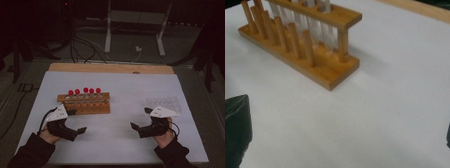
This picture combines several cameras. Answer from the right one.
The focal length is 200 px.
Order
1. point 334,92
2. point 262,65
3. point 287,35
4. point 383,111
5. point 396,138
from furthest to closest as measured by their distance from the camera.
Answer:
point 287,35, point 262,65, point 334,92, point 383,111, point 396,138

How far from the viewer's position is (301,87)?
0.285 metres

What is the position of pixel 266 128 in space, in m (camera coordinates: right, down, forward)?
(-0.086, 0.054, 0.236)

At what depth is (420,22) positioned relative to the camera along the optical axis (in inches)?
15.70

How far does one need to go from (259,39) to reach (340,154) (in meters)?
0.248

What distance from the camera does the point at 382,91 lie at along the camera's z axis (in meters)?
0.274

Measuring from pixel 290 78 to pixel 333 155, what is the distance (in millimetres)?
140

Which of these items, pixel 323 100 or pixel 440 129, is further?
pixel 323 100

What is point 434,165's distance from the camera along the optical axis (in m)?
0.200

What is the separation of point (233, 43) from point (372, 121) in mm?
299

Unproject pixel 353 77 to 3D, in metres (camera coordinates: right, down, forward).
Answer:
(0.023, -0.010, 0.297)

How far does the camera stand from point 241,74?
309mm

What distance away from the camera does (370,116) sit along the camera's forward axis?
0.805 feet

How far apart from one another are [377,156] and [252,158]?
0.133 metres

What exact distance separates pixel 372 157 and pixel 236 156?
16.3 cm

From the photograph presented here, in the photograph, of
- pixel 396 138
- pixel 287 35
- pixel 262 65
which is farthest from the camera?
pixel 287 35

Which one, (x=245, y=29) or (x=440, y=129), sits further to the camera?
(x=245, y=29)

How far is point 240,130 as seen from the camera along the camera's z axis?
0.074 meters

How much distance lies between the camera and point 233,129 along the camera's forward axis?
0.070 meters

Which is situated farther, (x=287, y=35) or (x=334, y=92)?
(x=287, y=35)

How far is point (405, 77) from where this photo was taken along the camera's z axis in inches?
11.54

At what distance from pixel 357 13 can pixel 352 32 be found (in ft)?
0.431

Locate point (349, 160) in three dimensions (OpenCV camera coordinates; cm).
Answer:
(1.2, 7.9, 20.6)
